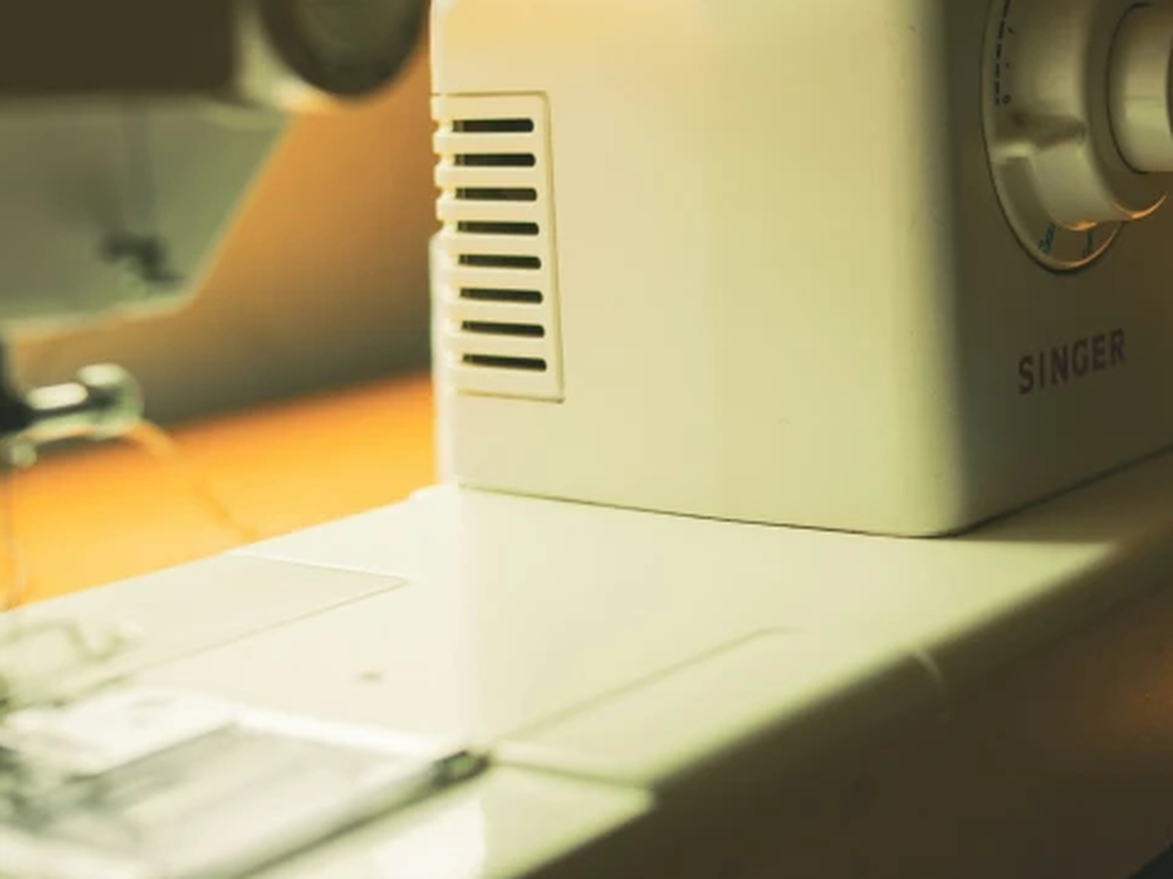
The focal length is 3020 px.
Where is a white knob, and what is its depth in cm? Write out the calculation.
Location: (1169, 89)
Opposite edges: (1169, 11), (1169, 172)
Apparent size = 172 − 11 = 161 px
Actual size ≈ 3.7 cm
Distance from the camera = focal length × actual size / apparent size = 3020 × 3.7 / 161 = 69.4 cm
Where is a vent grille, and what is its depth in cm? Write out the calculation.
Location: (495, 248)
Opposite edges: (488, 94), (503, 395)
Apparent size = √((503 − 488)² + (395 − 94)²) = 301 px
Actual size ≈ 7.4 cm
Distance from the camera = focal length × actual size / apparent size = 3020 × 7.4 / 301 = 74.2 cm
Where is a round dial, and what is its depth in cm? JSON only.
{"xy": [1090, 86], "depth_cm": 68.5}
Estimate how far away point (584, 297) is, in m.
0.724
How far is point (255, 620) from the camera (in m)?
0.635
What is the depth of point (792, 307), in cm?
69.3
